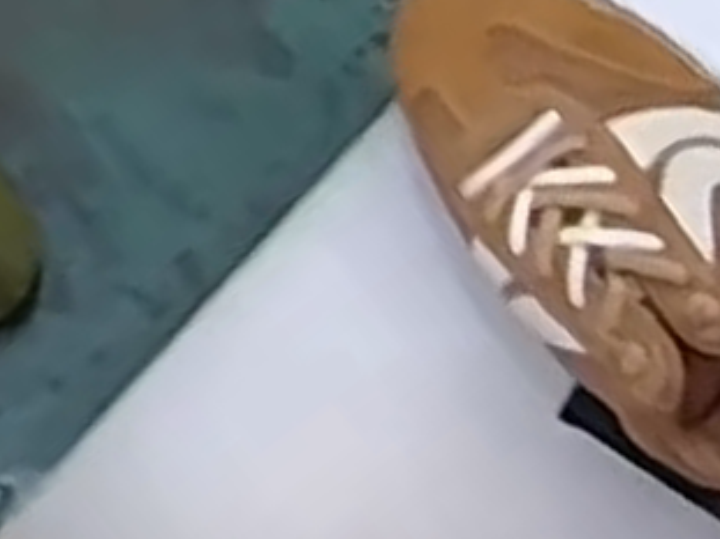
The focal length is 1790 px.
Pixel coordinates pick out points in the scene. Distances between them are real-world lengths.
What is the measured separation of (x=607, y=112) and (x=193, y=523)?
19.4cm

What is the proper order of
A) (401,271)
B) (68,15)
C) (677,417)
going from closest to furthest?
(677,417), (401,271), (68,15)

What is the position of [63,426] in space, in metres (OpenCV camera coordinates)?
(-0.111, 0.059, 0.676)

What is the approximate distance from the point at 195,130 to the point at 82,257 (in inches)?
2.65

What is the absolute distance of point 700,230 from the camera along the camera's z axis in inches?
22.74

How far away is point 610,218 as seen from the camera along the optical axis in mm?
585

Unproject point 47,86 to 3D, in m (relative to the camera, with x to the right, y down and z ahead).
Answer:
(-0.122, -0.072, 0.702)

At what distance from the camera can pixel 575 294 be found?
22.76 inches

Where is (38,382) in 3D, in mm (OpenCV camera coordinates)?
(-121, 43, 678)

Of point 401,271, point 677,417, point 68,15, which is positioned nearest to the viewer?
point 677,417

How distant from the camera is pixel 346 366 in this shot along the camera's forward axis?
0.606m

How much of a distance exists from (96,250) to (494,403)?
6.88 inches

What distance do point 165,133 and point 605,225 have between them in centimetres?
20.1

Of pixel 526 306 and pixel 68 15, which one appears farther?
pixel 68 15

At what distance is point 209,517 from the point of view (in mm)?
597

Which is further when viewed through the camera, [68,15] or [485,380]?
[68,15]

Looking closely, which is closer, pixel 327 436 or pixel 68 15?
pixel 327 436

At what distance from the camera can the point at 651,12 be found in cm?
65.3

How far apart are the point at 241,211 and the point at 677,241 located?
0.195m

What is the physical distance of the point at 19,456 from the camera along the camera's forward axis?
26.54 inches

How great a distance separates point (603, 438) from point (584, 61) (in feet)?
0.423

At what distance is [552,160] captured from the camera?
595 millimetres

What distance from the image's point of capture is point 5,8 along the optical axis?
27.83 inches
